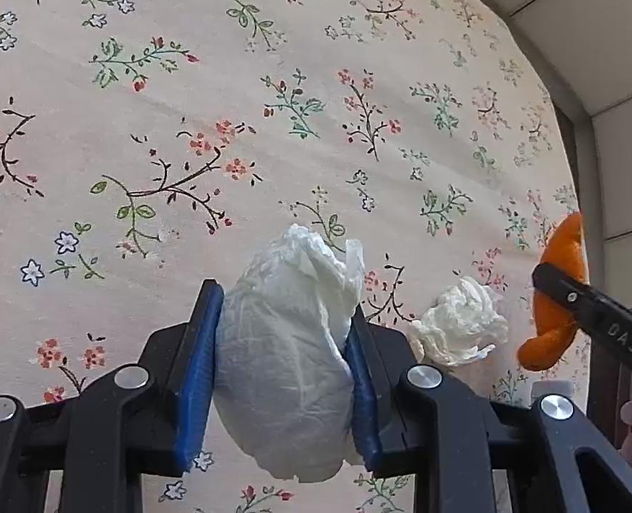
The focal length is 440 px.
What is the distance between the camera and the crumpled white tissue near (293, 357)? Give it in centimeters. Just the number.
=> 9.4
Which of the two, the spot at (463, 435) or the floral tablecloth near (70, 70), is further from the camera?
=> floral tablecloth near (70, 70)
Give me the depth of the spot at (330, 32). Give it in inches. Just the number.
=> 10.0
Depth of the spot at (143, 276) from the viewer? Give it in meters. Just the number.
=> 0.171
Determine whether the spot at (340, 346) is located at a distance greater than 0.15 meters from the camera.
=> No
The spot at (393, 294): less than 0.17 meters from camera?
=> No
